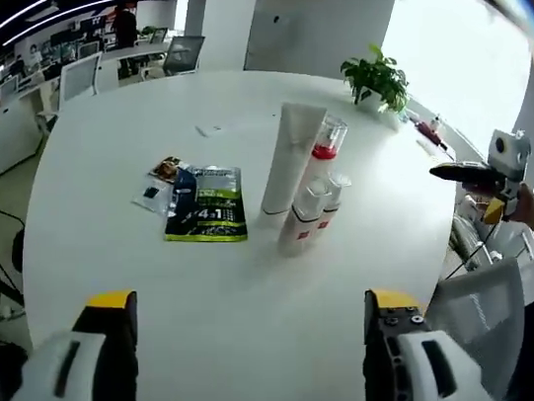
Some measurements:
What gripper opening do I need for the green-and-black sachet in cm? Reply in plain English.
Close to 11.8 cm.

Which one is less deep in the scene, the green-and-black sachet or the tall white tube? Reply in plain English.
Looks like the tall white tube.

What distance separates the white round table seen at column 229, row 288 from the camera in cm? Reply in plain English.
23.8 cm.

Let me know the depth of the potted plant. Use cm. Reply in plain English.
Estimated at 70.9 cm.

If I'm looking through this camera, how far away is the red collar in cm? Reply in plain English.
Depth: 24.5 cm.

